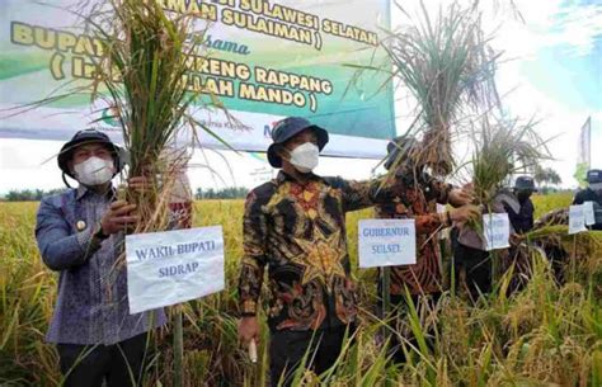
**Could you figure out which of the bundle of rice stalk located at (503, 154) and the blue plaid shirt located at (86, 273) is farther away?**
The bundle of rice stalk

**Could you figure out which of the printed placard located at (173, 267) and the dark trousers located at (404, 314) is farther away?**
The dark trousers

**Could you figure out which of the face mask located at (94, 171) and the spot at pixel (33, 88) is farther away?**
The spot at pixel (33, 88)

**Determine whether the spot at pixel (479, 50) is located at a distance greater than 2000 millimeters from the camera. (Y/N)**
Y

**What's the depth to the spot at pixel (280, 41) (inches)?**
Roughly 232.6 inches

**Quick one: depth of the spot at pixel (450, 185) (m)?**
Roughly 4.305 meters

